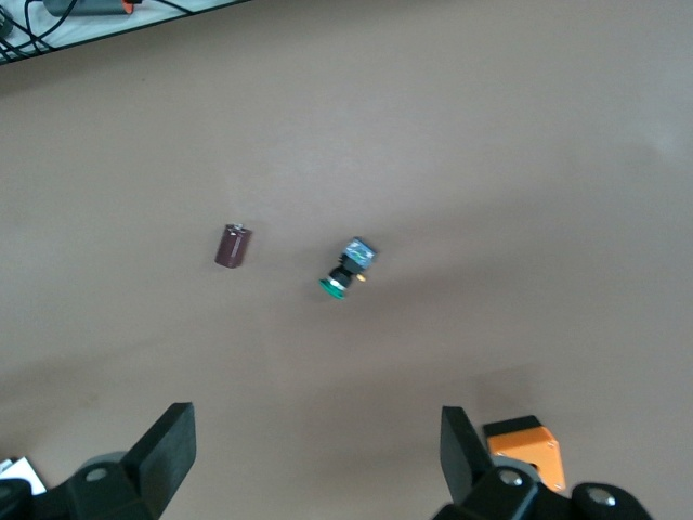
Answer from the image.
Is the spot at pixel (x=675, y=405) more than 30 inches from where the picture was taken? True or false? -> false
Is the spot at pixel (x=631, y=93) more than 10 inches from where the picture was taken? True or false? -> true
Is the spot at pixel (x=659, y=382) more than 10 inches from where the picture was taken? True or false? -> true
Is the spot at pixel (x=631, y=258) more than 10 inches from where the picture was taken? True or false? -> true
